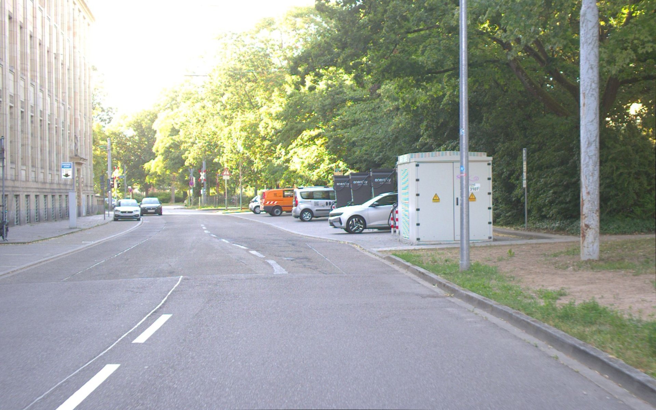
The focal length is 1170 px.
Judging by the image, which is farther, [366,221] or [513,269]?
[366,221]

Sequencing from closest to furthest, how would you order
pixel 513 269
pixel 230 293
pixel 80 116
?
pixel 230 293 → pixel 513 269 → pixel 80 116

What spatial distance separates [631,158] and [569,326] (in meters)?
22.1

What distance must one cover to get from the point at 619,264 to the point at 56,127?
165 ft

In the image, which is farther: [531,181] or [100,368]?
[531,181]

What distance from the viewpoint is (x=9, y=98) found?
52.5 metres

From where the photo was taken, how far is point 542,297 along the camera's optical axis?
15.7 m

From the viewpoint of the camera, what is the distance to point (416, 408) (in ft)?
26.9

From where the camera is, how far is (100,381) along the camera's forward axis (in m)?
9.42

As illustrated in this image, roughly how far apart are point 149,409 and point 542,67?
1095 inches

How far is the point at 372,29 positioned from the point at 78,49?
1815 inches

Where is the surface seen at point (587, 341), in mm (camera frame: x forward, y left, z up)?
(10793, -2408, -1289)

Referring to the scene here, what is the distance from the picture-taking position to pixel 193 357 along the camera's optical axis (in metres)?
10.8

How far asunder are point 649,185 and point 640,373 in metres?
24.7

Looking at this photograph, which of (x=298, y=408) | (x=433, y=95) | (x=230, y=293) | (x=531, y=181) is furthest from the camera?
(x=433, y=95)

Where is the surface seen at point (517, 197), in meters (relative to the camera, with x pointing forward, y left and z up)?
(41.55, -6.80, 0.13)

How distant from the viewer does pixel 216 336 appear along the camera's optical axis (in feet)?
40.8

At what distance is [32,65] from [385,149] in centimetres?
1853

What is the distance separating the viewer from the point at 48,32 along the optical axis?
62969mm

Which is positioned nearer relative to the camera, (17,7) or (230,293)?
(230,293)

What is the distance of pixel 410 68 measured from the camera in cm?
3743

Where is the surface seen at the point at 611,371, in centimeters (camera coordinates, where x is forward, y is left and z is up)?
(943, -230, -137)

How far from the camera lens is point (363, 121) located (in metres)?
64.6
